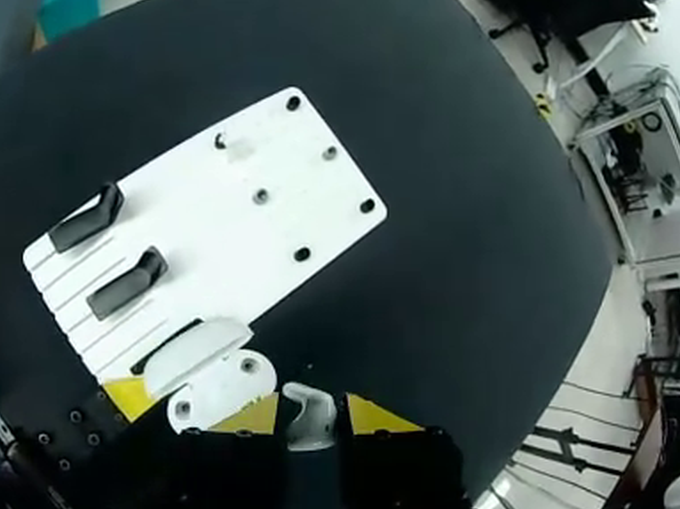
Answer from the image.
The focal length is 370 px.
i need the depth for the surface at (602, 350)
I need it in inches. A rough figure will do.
Around 70 inches
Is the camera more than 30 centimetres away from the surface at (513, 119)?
Yes
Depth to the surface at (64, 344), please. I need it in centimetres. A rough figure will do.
Around 24 centimetres
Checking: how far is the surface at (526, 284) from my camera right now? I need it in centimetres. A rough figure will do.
Around 44 centimetres
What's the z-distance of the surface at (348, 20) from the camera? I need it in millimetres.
Around 396 millimetres
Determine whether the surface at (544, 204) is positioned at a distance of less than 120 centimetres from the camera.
Yes
